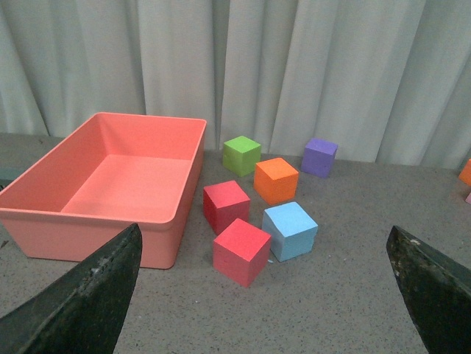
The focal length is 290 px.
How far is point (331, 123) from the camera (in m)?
0.69
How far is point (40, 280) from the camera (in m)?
0.40
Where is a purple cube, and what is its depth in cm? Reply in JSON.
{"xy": [319, 151], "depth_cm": 63.3}
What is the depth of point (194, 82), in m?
0.65
